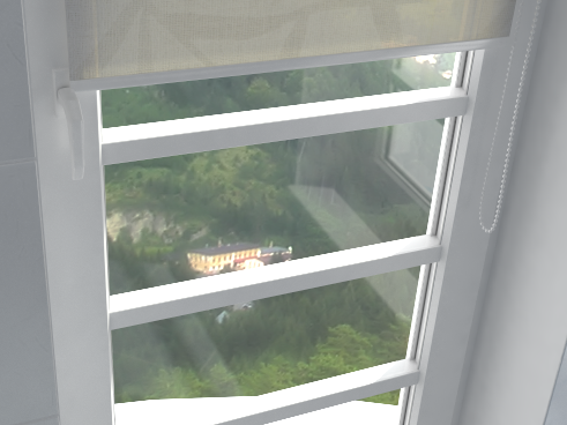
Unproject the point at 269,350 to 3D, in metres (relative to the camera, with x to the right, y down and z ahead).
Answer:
(-0.02, 0.21, 1.56)

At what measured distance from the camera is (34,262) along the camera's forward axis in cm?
107

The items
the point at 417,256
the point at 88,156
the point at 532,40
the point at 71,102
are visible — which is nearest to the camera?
the point at 71,102

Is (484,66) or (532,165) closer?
(484,66)

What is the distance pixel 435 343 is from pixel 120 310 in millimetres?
561

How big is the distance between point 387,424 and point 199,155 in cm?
69

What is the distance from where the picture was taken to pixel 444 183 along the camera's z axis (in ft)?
5.04

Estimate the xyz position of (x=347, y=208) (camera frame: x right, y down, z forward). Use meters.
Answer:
(0.09, -0.01, 1.48)

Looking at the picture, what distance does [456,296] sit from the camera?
1651 millimetres

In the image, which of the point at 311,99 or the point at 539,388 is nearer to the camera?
the point at 311,99

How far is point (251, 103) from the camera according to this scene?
4.36 feet

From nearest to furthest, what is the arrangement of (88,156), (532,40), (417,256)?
1. (88,156)
2. (532,40)
3. (417,256)

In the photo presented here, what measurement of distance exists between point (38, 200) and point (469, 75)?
0.68 meters

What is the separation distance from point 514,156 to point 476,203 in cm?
10

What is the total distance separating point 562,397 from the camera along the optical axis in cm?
159

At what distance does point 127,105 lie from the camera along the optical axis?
1.26m

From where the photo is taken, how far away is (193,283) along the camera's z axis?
144 centimetres

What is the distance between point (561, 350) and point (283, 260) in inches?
17.8

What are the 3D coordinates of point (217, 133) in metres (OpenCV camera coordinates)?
(-0.08, -0.10, 1.32)

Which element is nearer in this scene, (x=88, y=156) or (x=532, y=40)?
(x=88, y=156)

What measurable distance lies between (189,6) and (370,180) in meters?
0.41

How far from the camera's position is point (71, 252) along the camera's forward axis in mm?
1311

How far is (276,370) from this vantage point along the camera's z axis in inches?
62.6
